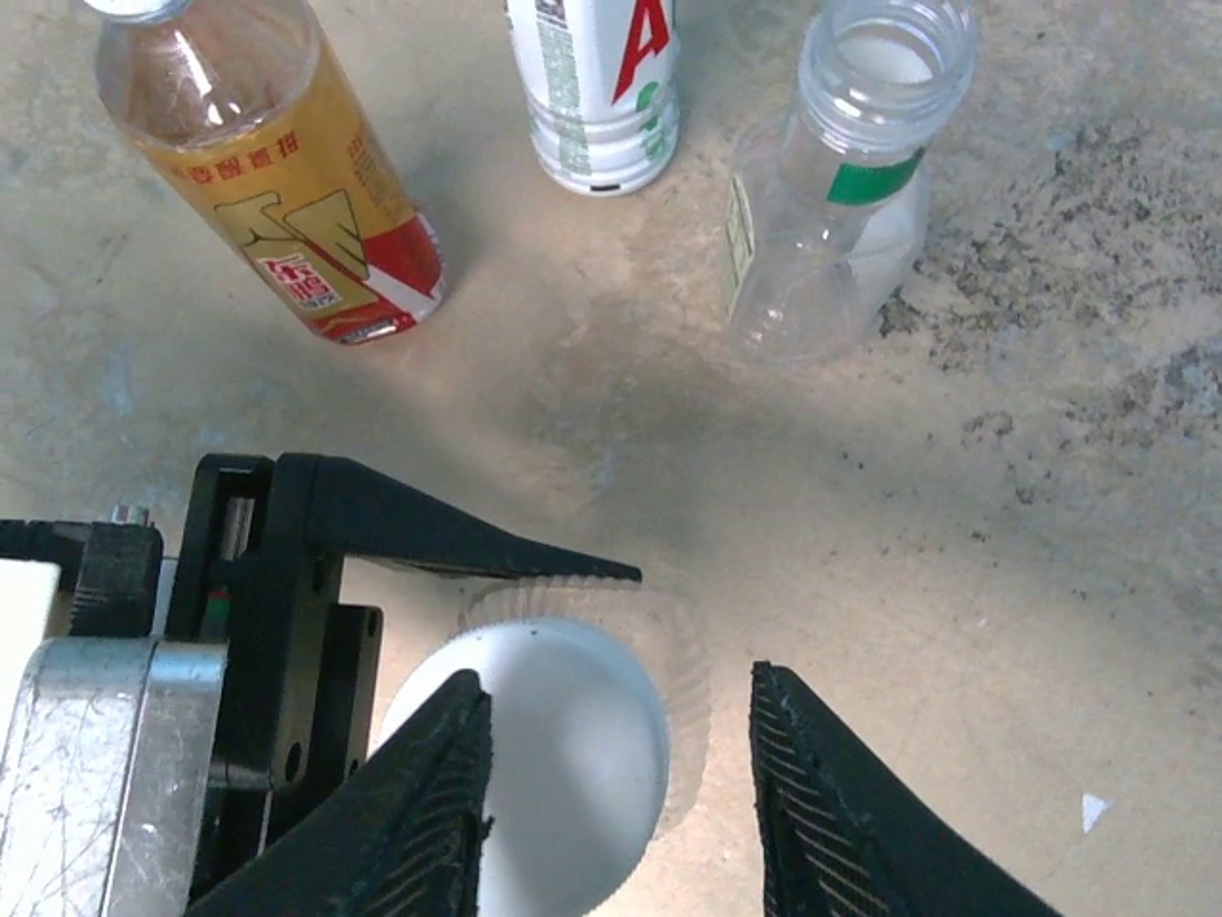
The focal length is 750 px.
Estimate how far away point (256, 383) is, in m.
0.334
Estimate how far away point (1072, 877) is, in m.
0.273
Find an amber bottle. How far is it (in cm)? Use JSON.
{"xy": [287, 172], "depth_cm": 22.0}
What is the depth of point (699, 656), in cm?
29.7
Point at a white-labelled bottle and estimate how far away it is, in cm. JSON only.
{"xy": [596, 86], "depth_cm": 26.9}
